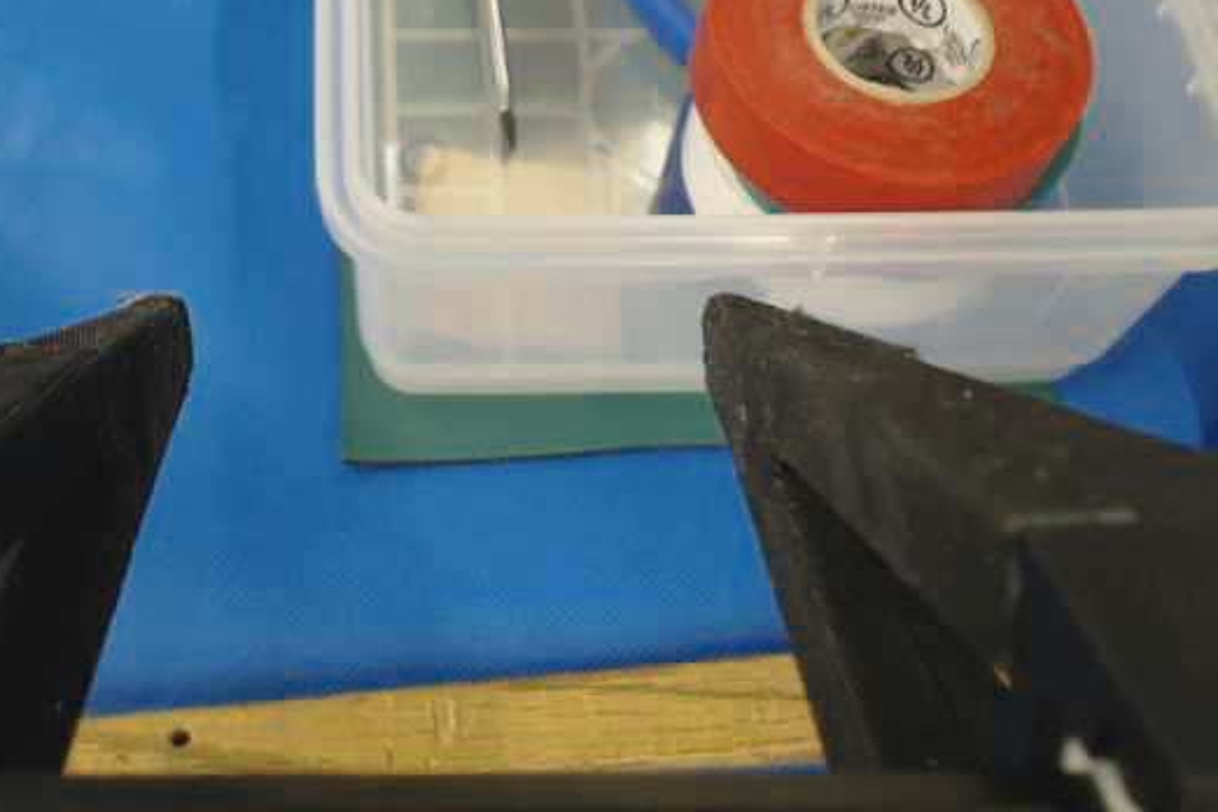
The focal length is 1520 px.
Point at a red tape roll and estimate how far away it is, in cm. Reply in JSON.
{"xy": [894, 59], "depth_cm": 29.8}
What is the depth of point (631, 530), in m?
0.327
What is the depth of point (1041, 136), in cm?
27.9
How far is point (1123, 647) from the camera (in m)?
0.078
